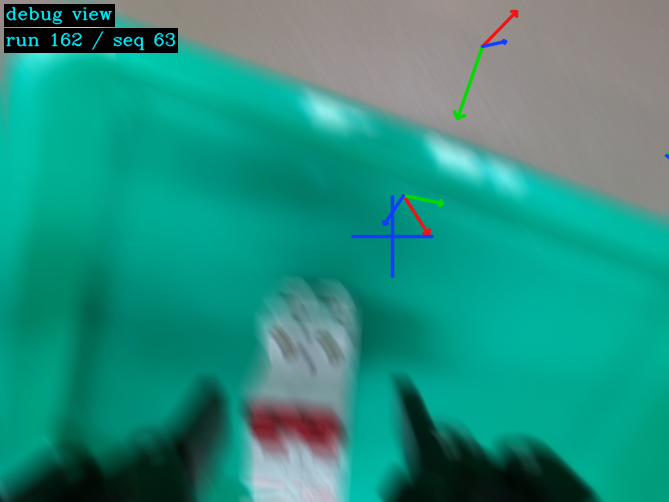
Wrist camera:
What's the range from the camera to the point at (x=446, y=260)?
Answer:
18.5 cm.
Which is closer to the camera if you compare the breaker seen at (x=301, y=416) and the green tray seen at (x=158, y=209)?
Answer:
The breaker.
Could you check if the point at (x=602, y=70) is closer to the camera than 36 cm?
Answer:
Yep.
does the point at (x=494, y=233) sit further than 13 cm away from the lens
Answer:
Yep.
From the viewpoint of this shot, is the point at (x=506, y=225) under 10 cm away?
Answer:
Nope.
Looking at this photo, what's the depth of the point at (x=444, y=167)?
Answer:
14.7 cm.
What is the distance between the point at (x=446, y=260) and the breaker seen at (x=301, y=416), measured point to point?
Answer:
9.6 cm.
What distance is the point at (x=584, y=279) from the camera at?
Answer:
18.2 cm.
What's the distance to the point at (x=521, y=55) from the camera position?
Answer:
16.0 cm.
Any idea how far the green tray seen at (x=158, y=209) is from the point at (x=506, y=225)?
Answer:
16.0 cm.
